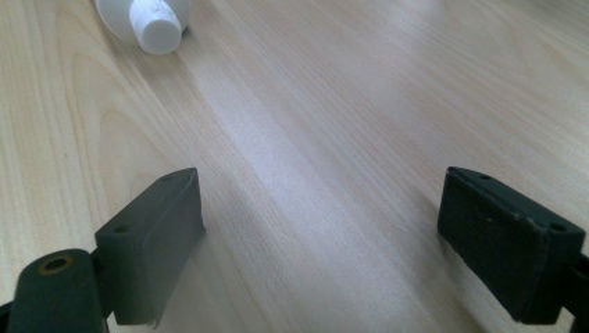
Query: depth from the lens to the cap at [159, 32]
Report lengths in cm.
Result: 13.1cm
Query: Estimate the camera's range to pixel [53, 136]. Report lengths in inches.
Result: 4.8in
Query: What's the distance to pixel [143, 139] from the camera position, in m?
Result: 0.123m
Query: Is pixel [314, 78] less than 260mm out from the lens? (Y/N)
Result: Y
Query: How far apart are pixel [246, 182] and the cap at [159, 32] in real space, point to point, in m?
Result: 0.078m
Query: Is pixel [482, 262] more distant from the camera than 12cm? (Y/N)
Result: N
